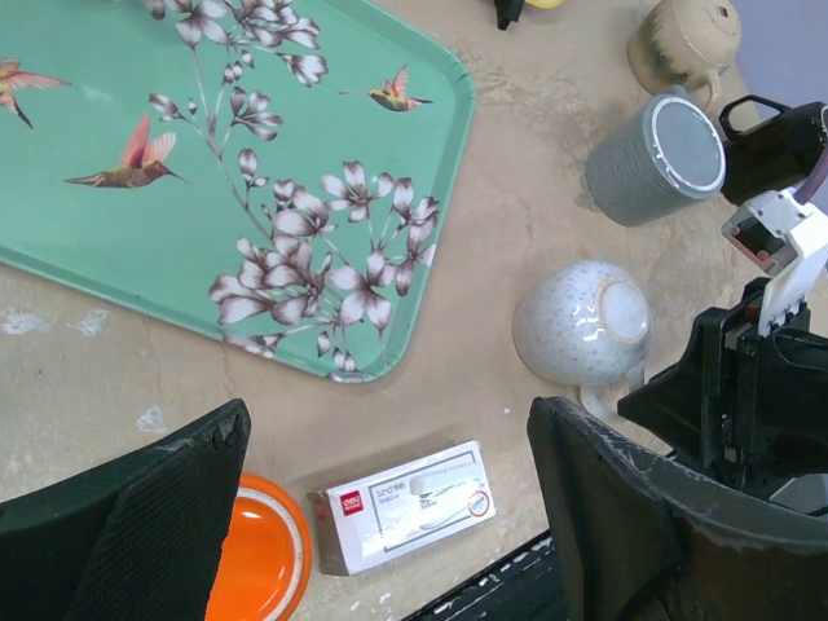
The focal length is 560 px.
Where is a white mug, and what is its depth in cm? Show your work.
Pixel: (584, 311)
Opposite edges: (533, 288), (643, 367)
Span in pixels = sqrt((643 - 533)^2 + (367 - 288)^2) = 135 px
Real span: about 10.1 cm
Depth = focal length * real span / span in pixels = 560 * 10.1 / 135 = 41.9 cm
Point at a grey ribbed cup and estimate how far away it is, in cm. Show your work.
Pixel: (656, 168)
Opposite edges: (589, 187), (715, 133)
Span in pixels = sqrt((715 - 589)^2 + (187 - 133)^2) = 137 px
Real span: about 12.0 cm
Depth = focal length * real span / span in pixels = 560 * 12.0 / 137 = 49.1 cm
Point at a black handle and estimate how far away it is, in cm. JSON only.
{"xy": [778, 106], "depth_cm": 59.2}
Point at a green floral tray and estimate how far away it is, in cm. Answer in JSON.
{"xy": [190, 154], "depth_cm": 37.4}
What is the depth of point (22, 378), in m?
0.31
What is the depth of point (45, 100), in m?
0.34
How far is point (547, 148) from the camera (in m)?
0.53
